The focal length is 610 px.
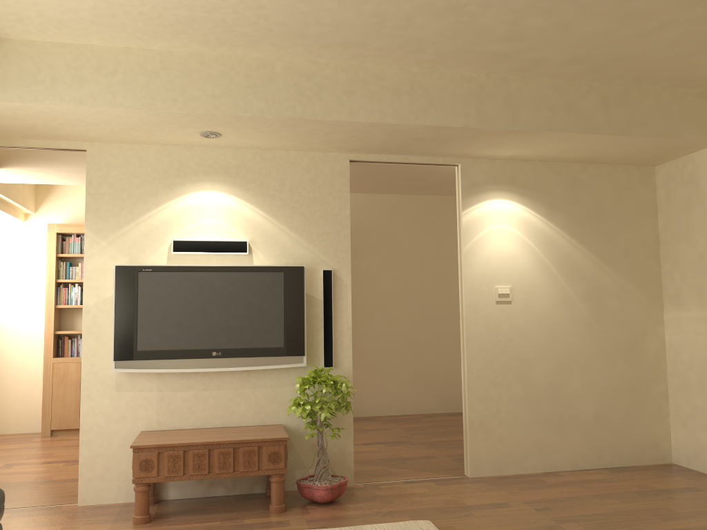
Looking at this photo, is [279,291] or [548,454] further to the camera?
[548,454]

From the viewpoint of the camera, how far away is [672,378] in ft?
17.3

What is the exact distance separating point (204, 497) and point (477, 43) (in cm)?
366

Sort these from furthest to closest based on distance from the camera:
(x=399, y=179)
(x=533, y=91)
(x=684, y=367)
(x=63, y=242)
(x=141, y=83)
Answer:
(x=63, y=242) > (x=399, y=179) > (x=684, y=367) > (x=533, y=91) > (x=141, y=83)

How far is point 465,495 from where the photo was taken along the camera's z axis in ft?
14.4

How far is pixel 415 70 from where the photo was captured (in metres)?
4.25

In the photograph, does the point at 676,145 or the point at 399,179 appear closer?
the point at 676,145

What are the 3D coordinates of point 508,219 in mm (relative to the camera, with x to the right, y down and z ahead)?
(1304, -381, 5152)

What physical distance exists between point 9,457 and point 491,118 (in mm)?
5376

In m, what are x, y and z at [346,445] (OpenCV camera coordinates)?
(-0.05, 1.39, 4.70)

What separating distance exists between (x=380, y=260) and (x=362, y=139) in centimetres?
384

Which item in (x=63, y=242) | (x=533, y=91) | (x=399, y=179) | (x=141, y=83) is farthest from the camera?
(x=63, y=242)

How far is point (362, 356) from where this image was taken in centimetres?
808

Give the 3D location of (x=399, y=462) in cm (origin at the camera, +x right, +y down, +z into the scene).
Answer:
(41, 175, 543)

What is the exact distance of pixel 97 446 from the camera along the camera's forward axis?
4333mm

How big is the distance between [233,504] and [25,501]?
5.04 feet

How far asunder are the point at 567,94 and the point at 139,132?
309cm

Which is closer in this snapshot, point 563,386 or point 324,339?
point 324,339

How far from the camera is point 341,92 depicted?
4120 millimetres

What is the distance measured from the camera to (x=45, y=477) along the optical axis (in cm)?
510

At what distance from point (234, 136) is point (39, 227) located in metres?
4.21

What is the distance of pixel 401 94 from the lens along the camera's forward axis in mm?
4210

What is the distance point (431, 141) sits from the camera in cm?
460
